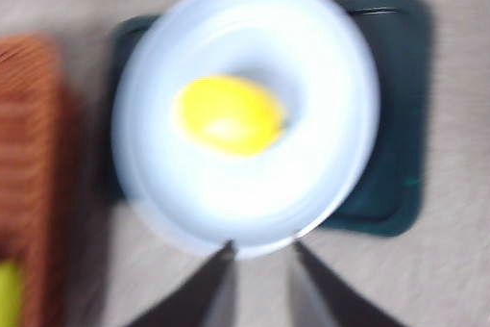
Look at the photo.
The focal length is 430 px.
The picture puts the lemon at (x=229, y=114) at a depth of 10.5 inches.
From the image, the width of the lemon at (x=229, y=114) is estimated at 1.9 inches.
The true length of the lemon at (x=229, y=114), not its pixel size, is 2.8 inches.
